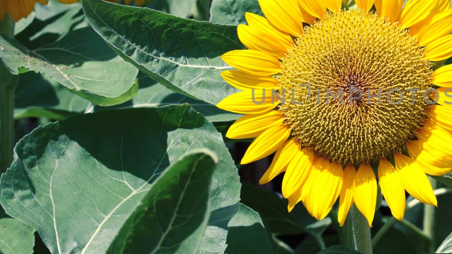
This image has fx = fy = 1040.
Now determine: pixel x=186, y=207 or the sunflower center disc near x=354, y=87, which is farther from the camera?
The sunflower center disc near x=354, y=87.
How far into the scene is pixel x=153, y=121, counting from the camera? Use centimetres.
74.7cm.
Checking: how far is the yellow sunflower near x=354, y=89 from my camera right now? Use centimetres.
70.8cm.
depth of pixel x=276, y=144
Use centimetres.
71.0cm.
